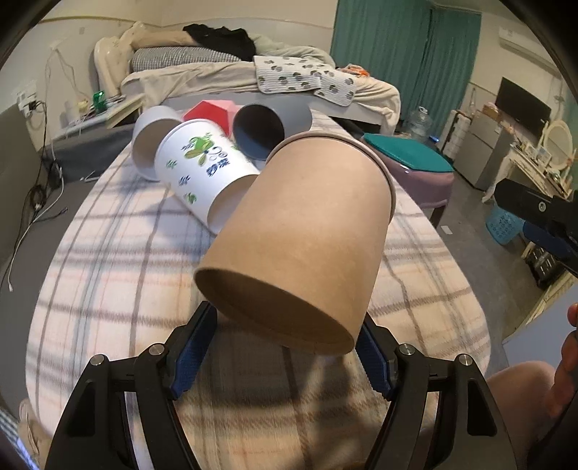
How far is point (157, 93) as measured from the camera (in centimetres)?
97.0

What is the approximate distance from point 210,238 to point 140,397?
12.9 cm

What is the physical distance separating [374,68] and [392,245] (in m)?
3.45

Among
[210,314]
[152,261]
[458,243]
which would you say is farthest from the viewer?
[458,243]

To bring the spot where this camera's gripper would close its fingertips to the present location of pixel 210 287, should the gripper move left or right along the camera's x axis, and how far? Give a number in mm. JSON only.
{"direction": "left", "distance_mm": 30}

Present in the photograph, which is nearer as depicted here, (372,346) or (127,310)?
(372,346)

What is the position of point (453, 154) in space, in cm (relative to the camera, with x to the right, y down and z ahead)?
(196.7, -106.1, 179.5)

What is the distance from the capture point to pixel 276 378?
104 millimetres

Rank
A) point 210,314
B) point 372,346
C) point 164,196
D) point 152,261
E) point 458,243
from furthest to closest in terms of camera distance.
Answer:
point 458,243, point 164,196, point 152,261, point 210,314, point 372,346

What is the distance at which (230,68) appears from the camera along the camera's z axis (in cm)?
100.3

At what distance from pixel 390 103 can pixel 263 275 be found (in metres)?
1.81

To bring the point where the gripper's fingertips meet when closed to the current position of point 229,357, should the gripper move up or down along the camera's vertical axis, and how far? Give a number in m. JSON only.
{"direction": "down", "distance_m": 0.025}

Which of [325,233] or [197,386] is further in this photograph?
[197,386]

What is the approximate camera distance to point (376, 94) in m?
1.19

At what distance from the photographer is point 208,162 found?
13.4cm

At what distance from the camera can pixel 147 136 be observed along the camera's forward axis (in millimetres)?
171

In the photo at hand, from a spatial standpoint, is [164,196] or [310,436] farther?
[164,196]

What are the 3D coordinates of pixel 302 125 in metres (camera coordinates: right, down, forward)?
(0.028, -0.158, 0.257)

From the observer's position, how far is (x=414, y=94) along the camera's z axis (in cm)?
242.9

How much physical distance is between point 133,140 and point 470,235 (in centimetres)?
168.9

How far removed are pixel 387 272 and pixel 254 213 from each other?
0.13m

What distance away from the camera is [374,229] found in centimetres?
8.5

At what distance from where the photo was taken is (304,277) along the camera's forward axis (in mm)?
64

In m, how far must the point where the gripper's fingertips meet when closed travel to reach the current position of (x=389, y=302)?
0.08

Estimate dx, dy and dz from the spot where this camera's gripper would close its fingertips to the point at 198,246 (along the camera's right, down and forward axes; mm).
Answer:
(-61, -36, 28)

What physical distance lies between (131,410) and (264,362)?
0.09 meters

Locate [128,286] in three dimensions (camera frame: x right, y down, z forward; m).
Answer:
(-0.106, 0.027, 0.127)
